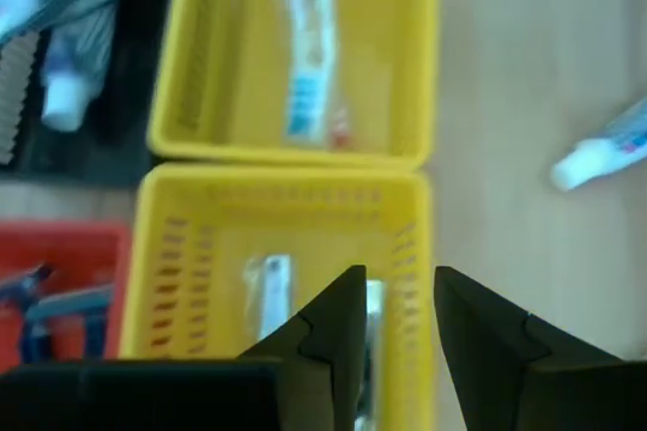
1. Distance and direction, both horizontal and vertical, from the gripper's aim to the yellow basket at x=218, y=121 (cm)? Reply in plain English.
Aligning the claw with the yellow basket at x=218, y=121 in the tool frame takes 8.6 cm left and 3.5 cm up.
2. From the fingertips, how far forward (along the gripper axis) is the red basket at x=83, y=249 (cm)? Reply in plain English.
Counting only the direction the gripper points, the red basket at x=83, y=249 is ahead of the jaw tips by 5.4 cm.
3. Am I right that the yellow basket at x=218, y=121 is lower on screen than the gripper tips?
No.
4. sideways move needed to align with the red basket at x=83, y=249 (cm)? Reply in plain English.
The lateral move that lines the hand up with the red basket at x=83, y=249 is 13.3 cm left.
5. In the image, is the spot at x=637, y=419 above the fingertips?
No.
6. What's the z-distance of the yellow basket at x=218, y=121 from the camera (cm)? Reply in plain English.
Looking through the camera, the yellow basket at x=218, y=121 is about 19.7 cm away.
